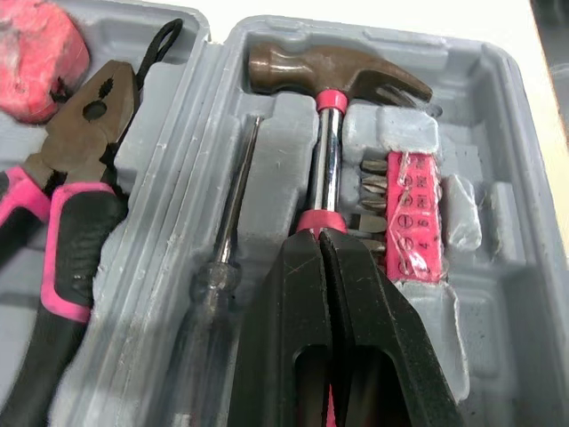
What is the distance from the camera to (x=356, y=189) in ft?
0.412

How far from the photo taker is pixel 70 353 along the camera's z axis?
3.70 inches

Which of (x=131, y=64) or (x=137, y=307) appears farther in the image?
(x=131, y=64)

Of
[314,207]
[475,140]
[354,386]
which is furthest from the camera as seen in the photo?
[475,140]

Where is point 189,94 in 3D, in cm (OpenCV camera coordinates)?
(-3.6, -4.5, 13.2)

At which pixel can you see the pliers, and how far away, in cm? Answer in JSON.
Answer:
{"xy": [81, 178], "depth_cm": 11.6}

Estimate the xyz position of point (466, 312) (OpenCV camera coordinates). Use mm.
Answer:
(58, 31, 112)

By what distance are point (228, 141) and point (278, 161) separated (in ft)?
0.064

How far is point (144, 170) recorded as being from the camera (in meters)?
0.118

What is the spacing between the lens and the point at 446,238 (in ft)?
0.373

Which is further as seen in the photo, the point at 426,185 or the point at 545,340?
the point at 426,185

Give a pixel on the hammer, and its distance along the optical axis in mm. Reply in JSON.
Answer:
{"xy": [329, 75], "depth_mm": 140}

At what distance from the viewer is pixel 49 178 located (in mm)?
116

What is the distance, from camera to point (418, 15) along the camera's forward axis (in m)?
0.192

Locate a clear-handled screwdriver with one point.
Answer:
[223, 258]

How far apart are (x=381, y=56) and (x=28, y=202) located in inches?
5.72

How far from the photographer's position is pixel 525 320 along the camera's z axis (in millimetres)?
105

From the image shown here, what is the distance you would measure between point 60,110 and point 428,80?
0.493ft

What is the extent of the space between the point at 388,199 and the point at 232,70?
3.09 inches

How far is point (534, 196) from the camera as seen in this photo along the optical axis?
4.57 inches
